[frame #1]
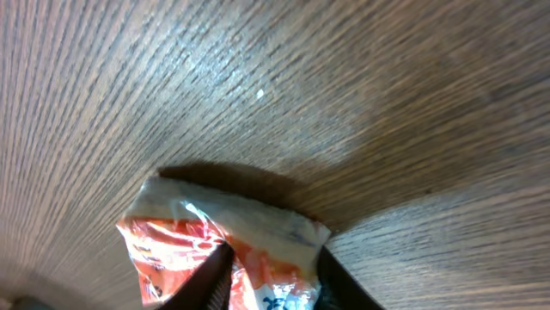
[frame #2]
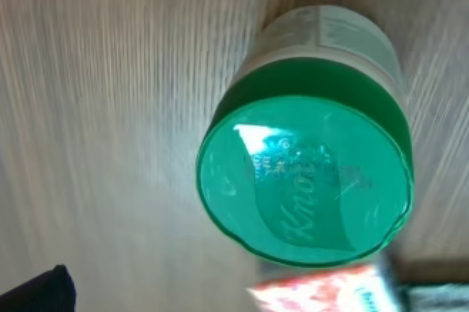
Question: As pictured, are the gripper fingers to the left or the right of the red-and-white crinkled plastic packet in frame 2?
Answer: left

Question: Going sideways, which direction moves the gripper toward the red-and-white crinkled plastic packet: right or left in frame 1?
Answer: left

